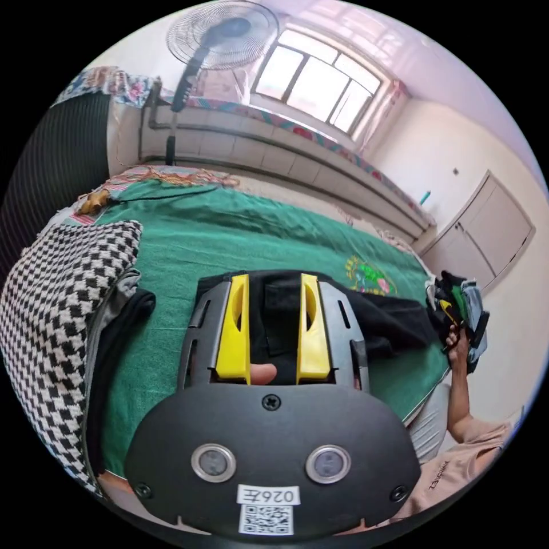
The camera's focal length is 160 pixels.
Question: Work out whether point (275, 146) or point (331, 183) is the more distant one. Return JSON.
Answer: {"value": "point (331, 183)"}

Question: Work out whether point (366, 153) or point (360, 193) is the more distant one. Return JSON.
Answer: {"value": "point (366, 153)"}

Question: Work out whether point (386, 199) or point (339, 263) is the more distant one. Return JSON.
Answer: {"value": "point (386, 199)"}

